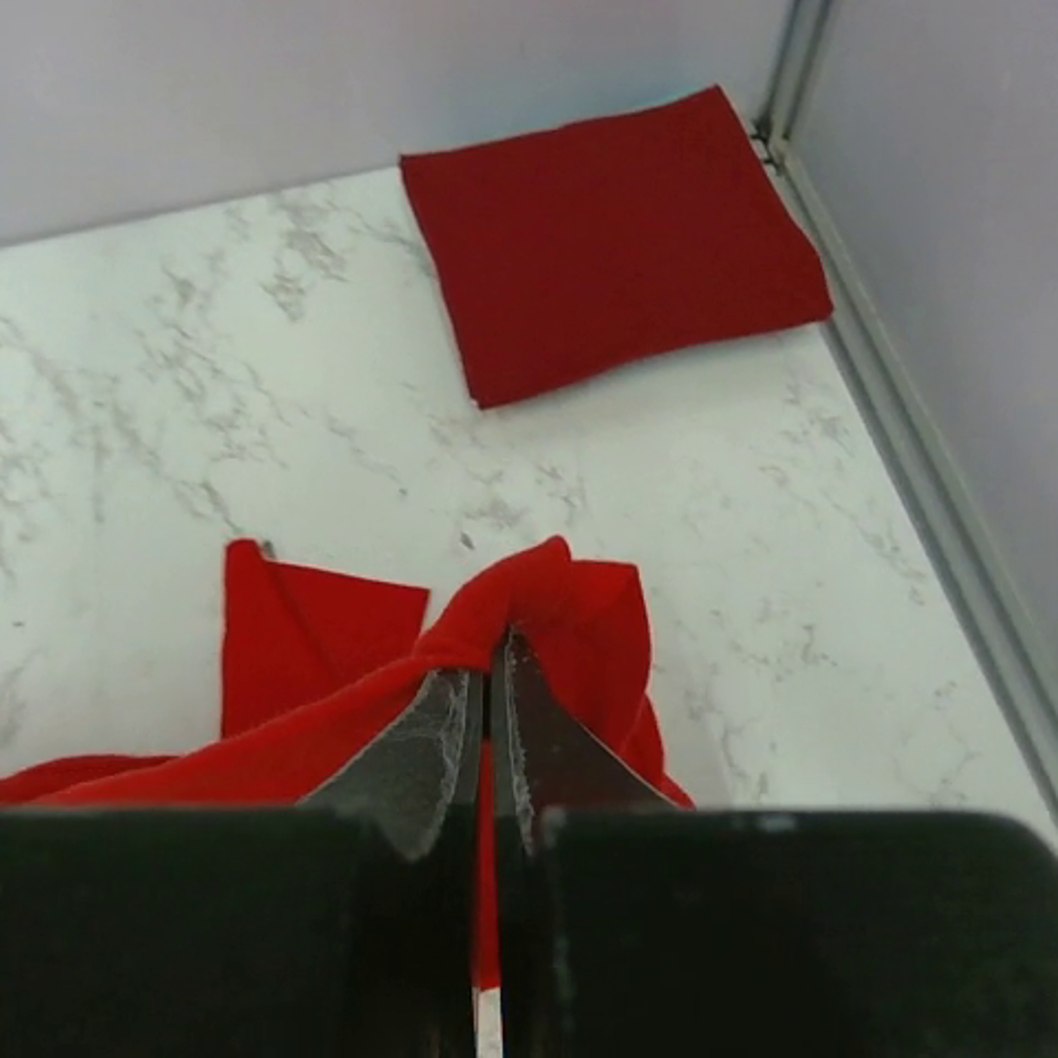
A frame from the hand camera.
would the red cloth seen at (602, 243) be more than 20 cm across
yes

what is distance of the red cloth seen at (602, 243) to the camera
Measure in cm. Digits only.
57.9

